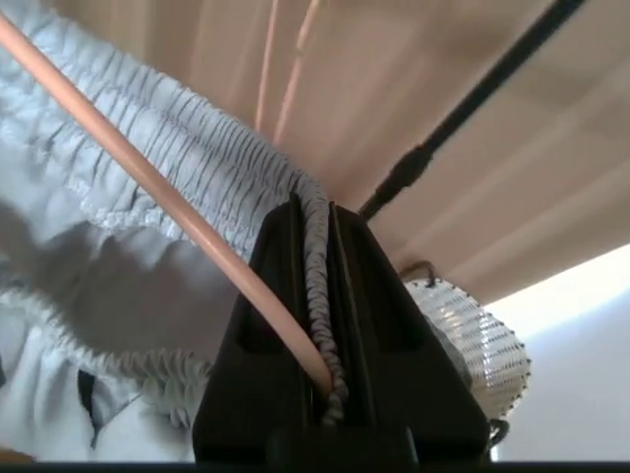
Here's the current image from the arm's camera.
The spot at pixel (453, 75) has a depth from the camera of 81 centimeters.
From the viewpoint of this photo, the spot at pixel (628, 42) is 74 centimeters away.
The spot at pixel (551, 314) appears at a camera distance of 114 centimeters.
